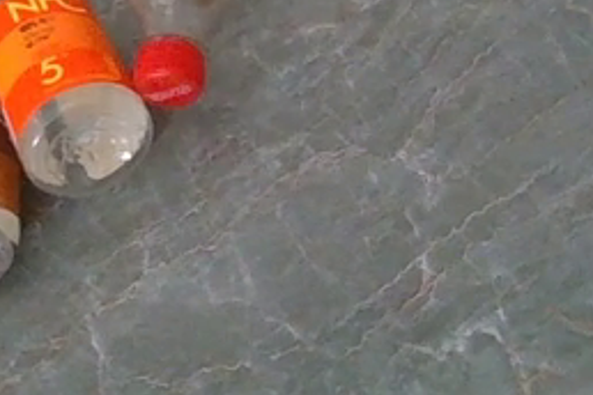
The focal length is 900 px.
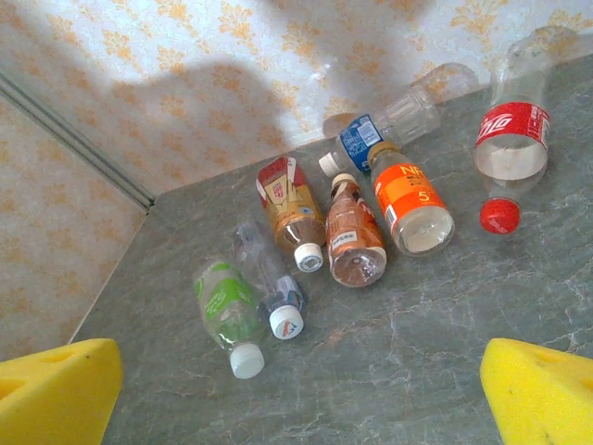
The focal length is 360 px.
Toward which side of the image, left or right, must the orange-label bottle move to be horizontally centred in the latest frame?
left

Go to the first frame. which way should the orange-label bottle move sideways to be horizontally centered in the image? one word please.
right

